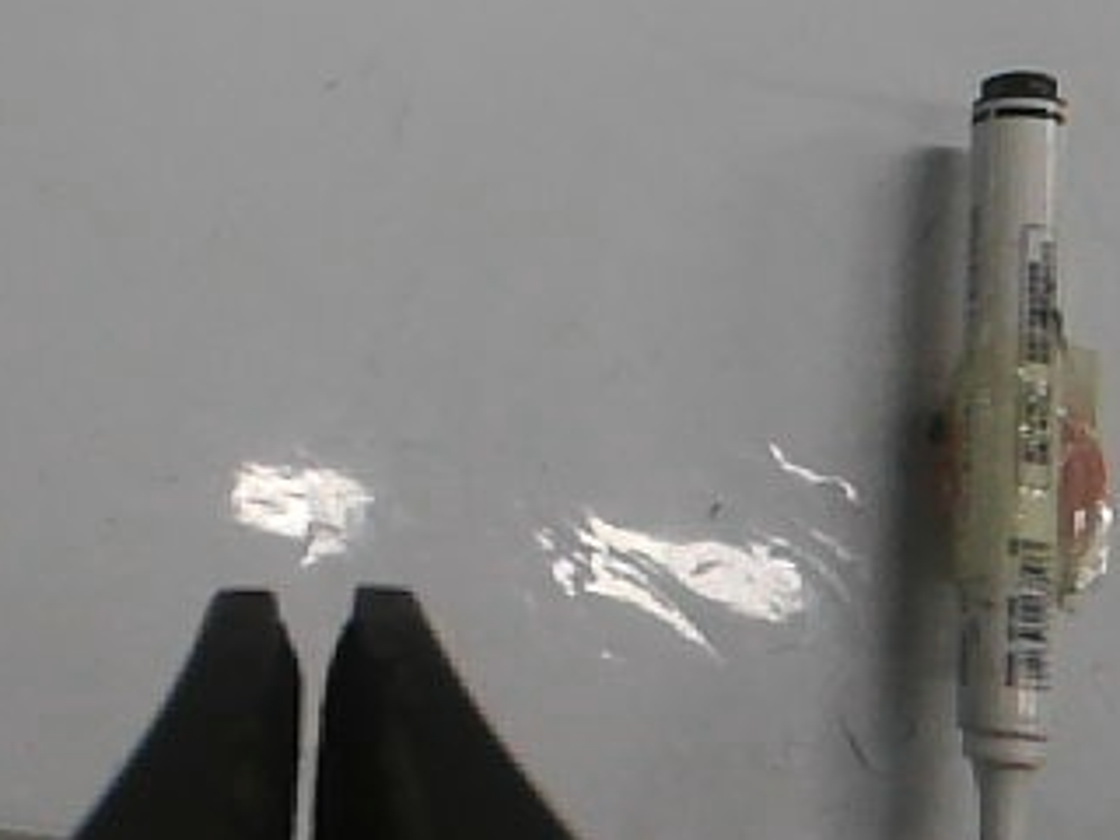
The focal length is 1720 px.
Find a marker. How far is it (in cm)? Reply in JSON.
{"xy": [1030, 495], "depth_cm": 28.6}
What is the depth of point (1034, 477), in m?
0.287
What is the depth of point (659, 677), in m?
0.301
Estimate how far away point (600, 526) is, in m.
0.304
